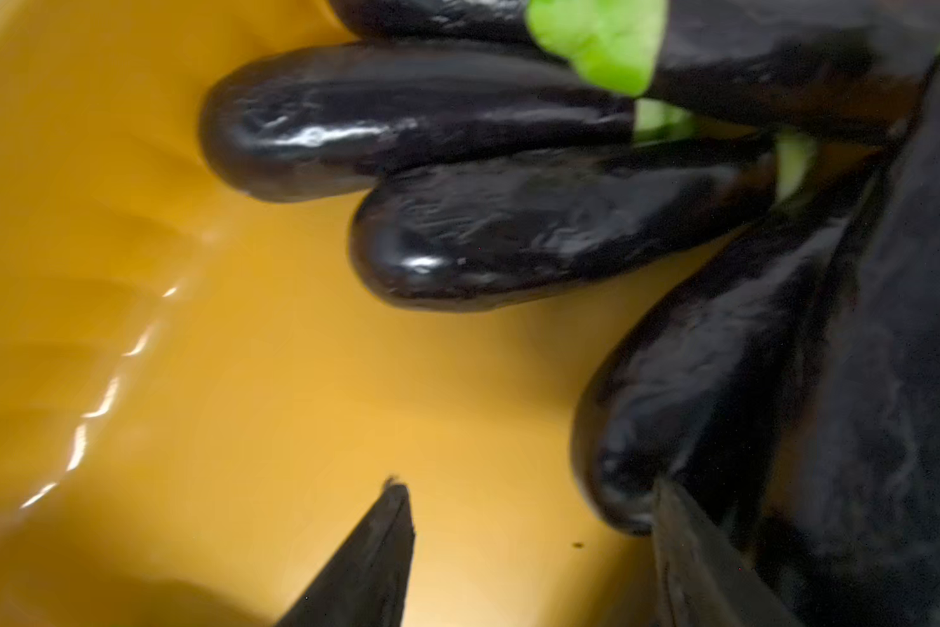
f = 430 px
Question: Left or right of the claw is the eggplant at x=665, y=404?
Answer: Right, no doubt.

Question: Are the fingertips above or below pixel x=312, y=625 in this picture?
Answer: In the picture, the fingertips are above pixel x=312, y=625.

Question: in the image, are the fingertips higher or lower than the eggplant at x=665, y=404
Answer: The fingertips are lower in the image.

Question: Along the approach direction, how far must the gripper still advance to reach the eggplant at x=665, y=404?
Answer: About 1.8 centimeters.

